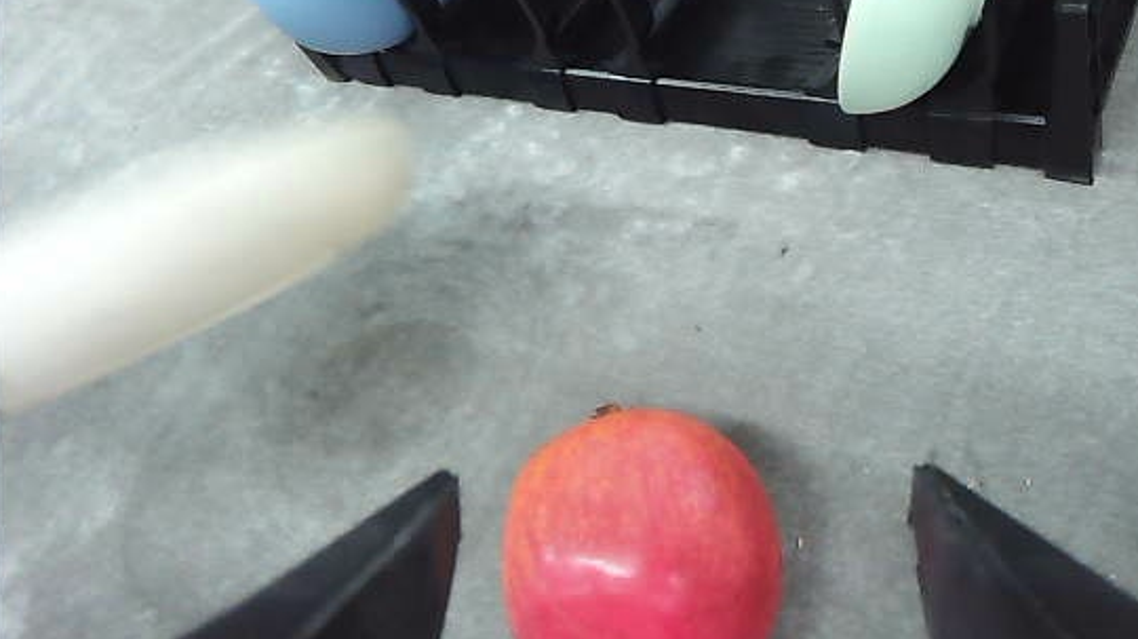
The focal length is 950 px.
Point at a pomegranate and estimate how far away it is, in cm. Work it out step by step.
Pixel: (643, 536)
Edges: (504, 564), (780, 564)
Apparent size = 780 - 504 = 276 px
Real size ≈ 7.2 cm
Distance = focal length × real size / apparent size = 950 × 7.2 / 276 = 24.8 cm
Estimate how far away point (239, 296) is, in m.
0.282
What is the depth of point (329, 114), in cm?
50.1
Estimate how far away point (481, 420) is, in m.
0.356
